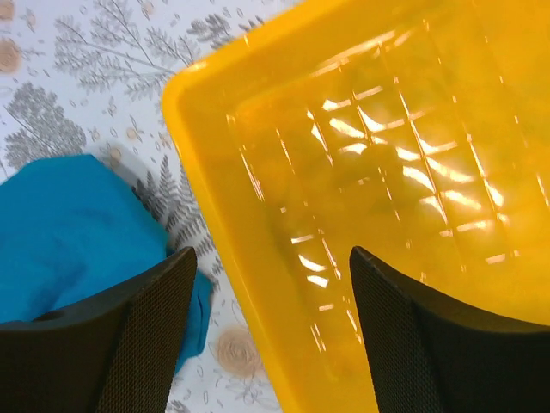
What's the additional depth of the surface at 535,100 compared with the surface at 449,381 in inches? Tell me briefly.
Roughly 5.2 inches.
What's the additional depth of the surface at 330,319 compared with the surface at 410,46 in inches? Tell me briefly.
Roughly 1.6 inches.
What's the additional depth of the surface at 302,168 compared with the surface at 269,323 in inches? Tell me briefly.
Roughly 1.5 inches.
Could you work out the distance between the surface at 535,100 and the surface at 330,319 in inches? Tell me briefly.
Roughly 7.6 inches in a straight line.
